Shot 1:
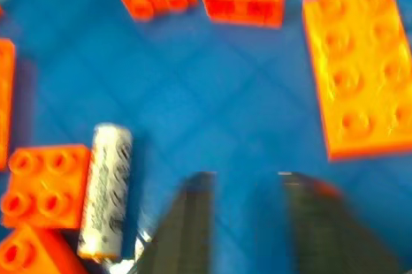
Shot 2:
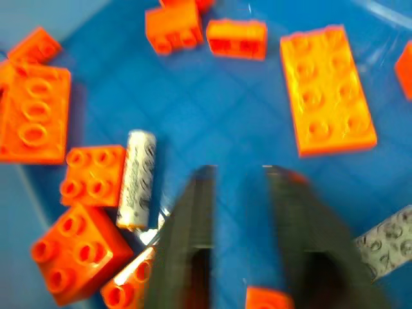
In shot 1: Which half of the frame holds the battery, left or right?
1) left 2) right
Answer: 1
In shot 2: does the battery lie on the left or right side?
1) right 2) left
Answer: 2
